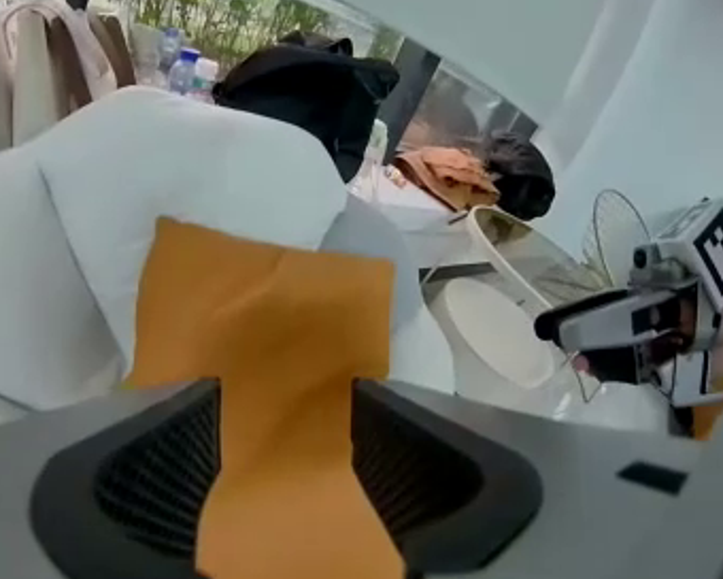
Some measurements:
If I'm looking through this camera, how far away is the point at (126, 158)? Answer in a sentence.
The distance between the lens and the point at (126, 158) is 29.5cm.
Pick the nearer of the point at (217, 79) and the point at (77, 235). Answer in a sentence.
Between the point at (217, 79) and the point at (77, 235), the one more in the foreground is the point at (77, 235).
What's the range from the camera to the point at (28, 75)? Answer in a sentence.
Looking through the camera, the point at (28, 75) is about 21.2cm away.
